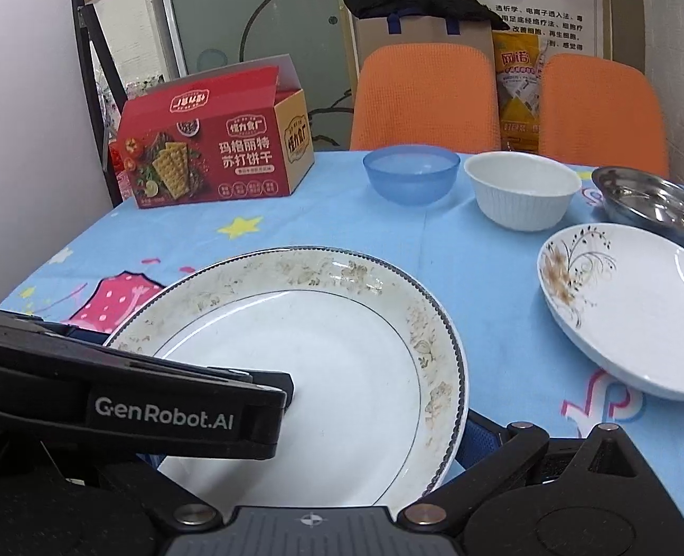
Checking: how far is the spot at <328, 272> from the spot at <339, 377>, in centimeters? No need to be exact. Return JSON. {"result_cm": 5}
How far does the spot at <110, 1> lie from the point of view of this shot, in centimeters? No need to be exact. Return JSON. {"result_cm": 133}
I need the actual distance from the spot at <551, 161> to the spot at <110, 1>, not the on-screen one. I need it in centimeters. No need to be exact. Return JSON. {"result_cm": 208}
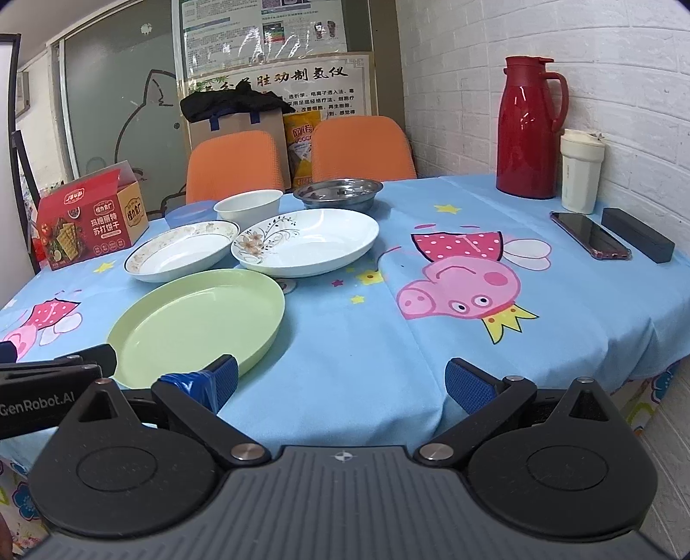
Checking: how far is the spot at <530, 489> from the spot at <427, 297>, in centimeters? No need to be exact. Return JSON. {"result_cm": 25}
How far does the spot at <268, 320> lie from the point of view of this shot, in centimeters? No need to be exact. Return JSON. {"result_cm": 28}
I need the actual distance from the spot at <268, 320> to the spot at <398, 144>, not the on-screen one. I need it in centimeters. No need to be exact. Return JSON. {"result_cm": 101}
